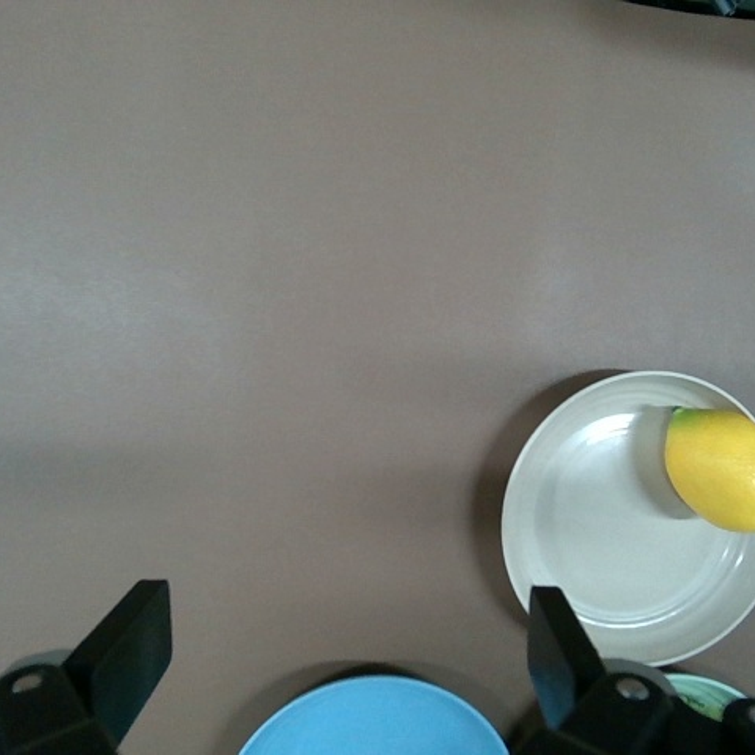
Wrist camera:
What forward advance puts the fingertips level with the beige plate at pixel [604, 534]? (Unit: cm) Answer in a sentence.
Measured along the approach axis, the fingertips are short of the beige plate at pixel [604, 534] by 24.3 cm.
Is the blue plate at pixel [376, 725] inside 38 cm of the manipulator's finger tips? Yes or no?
yes
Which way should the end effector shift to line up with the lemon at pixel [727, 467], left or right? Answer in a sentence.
Horizontally, the lemon at pixel [727, 467] is offset from the gripper to the right.
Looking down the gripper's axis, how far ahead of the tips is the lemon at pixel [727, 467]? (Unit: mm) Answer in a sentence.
The approach depth from the fingertips to the lemon at pixel [727, 467] is about 200 mm.
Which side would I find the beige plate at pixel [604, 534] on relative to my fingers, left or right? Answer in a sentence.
Measured against the claw, the beige plate at pixel [604, 534] lies right.
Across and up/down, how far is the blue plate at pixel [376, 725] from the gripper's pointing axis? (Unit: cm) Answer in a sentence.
The alignment correction needed for the blue plate at pixel [376, 725] in gripper coordinates is 0.2 cm right and 18.5 cm down.
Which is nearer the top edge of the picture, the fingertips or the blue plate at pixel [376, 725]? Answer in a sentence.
The fingertips are nearer the top of the picture than the blue plate at pixel [376, 725].
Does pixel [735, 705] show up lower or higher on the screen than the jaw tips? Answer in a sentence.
Pixel [735, 705] is lower in the image.
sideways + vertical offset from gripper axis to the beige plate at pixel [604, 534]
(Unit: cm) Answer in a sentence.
Aligning the claw with the beige plate at pixel [604, 534] in the tool frame takes 15.6 cm right and 6.1 cm down.
